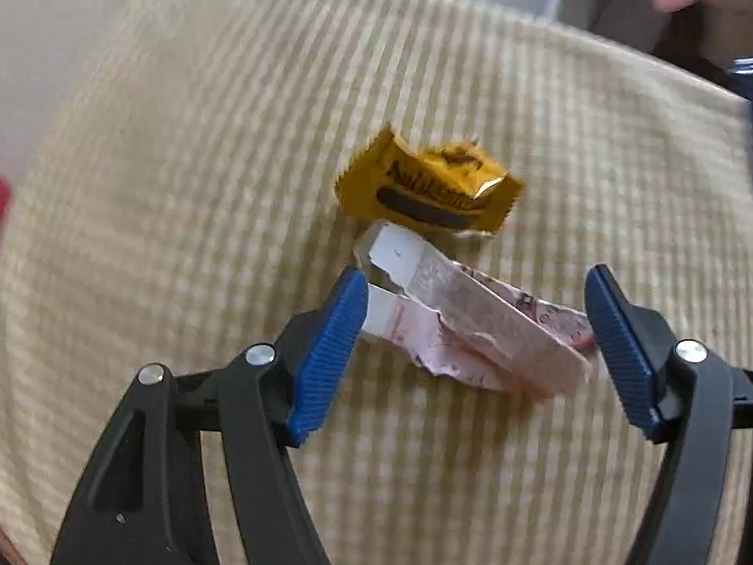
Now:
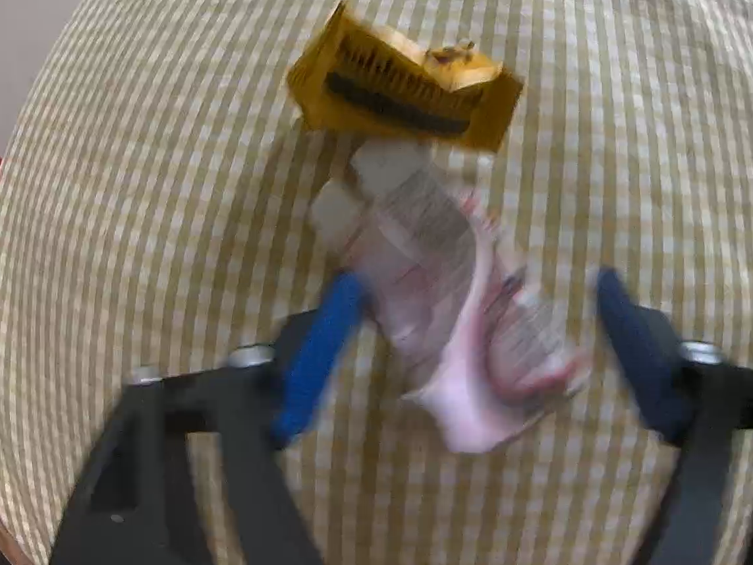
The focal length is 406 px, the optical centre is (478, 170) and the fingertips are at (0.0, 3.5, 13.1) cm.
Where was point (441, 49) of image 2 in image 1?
[454, 147]
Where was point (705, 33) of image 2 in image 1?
[664, 123]
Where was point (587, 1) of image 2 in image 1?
[570, 97]
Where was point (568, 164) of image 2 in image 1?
[549, 239]
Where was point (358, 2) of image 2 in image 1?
[380, 88]
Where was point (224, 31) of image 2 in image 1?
[257, 101]
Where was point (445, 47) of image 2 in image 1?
[455, 142]
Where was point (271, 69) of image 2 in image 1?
[308, 145]
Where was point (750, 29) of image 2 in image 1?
[704, 115]
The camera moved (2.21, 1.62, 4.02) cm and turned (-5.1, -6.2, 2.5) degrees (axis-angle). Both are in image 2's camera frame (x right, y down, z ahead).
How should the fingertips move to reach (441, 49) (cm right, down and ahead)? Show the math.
Match in image 1: (454, 147)
Lens distortion: too large to triangulate
Depth by eye ≈ 14.2 cm
Right of the camera ≈ -1.3 cm
Down from the camera ≈ -4.4 cm
Offset = (right, down, depth) − fingertips = (-1.3, -4.4, 14.2) − (0.0, 3.5, 13.1) = (-1.3, -7.9, 1.1) cm
Is that point where the fingertips would close? no
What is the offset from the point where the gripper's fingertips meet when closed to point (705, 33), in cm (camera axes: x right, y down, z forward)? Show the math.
Match in image 1: (664, 123)
Lens distortion: too large to triangulate
Depth by eye ≈ 18.1 cm
Right of the camera ≈ 11.9 cm
Down from the camera ≈ -7.2 cm
Offset = (right, down, depth) − fingertips = (11.9, -7.2, 18.1) − (0.0, 3.5, 13.1) = (11.9, -10.7, 5.0) cm
Is that point where the fingertips would close? no
